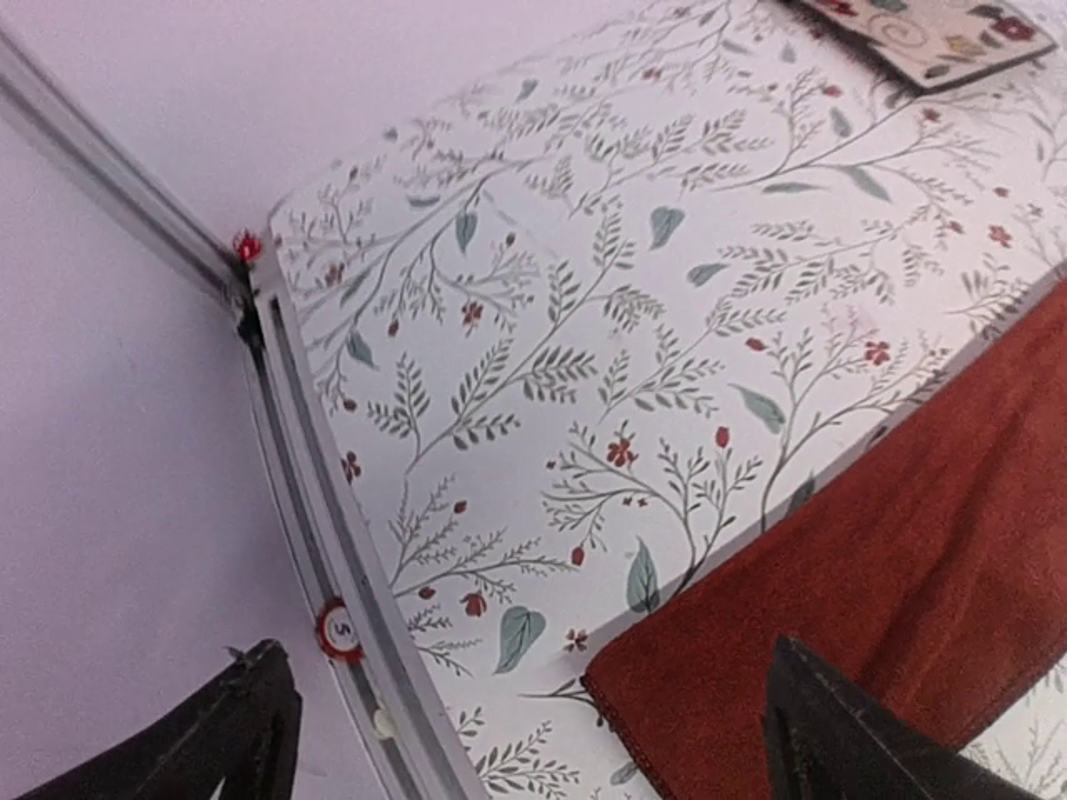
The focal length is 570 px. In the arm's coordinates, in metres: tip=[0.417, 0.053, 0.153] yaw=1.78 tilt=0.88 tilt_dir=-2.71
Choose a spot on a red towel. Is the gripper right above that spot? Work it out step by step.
Red towel: pixel (917, 574)
Where the gripper would land: (619, 646)
Gap right in the picture ≈ 0.132 m
Gap up in the picture ≈ 0.016 m
Picture right, in the arm's axes = (cos(yaw), sin(yaw)) = (cos(1.78), sin(1.78)) = (-0.208, 0.978)
Picture up, in the arm's axes = (-sin(yaw), cos(yaw)) = (-0.978, -0.208)
Move = gap right × picture right + gap up × picture up = 0.132 × (-0.208, 0.978) + 0.016 × (-0.978, -0.208) = (-0.043, 0.126) m
Goal = tip + move = (0.417, 0.053) + (-0.043, 0.126) = (0.374, 0.179) m
Distance to move = √((-0.043)² + 0.126²) = 0.133 m
Lined up (within 0.02 m)? 0.133 ≥ 0.02, so no
